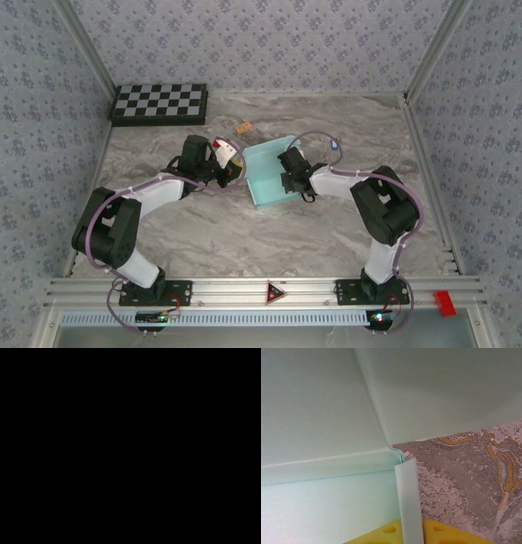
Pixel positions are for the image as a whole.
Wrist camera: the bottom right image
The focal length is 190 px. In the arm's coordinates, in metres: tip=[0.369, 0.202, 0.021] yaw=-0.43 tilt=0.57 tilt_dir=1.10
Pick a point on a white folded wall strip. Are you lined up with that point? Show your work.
White folded wall strip: pixel (410, 511)
Where the gripper would land: (417, 529)
Error right in the picture ≈ -0.003 m
Error up in the picture ≈ 0.013 m
Picture right, in the arm's axes = (cos(yaw), sin(yaw)) = (cos(-0.43), sin(-0.43)) = (0.909, -0.417)
Picture up, in the arm's axes = (-sin(yaw), cos(yaw)) = (0.417, 0.909)
Move = error right × picture right + error up × picture up = -0.003 × (0.909, -0.417) + 0.013 × (0.417, 0.909) = (0.003, 0.013) m
Goal = tip + move = (0.369, 0.202) + (0.003, 0.013) = (0.372, 0.215) m
Distance to move = √(0.003² + 0.013²) = 0.013 m
Lined up (within 0.02 m)? 0.013 < 0.02, so yes
